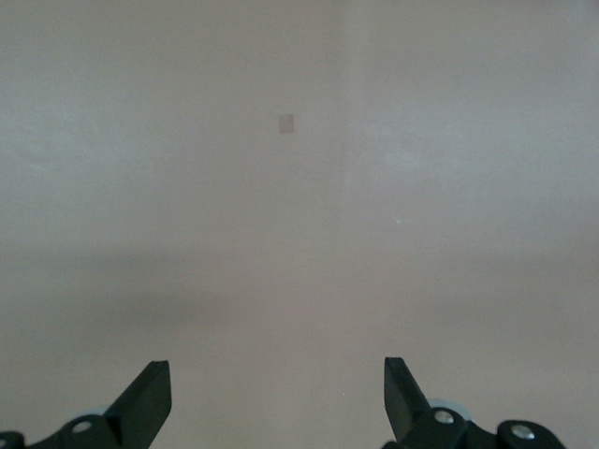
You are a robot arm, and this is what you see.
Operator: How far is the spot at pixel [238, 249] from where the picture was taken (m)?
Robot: 0.599 metres, roughly.
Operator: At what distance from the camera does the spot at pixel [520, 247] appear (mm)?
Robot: Its depth is about 631 millimetres.
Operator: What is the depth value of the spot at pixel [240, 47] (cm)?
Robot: 56.2 centimetres or so.
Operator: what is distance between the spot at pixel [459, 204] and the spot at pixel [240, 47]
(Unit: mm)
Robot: Somewhere around 440 millimetres.
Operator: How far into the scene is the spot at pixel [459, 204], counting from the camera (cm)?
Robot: About 61.5 centimetres from the camera.
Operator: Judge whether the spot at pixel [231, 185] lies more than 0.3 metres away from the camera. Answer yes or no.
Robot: yes
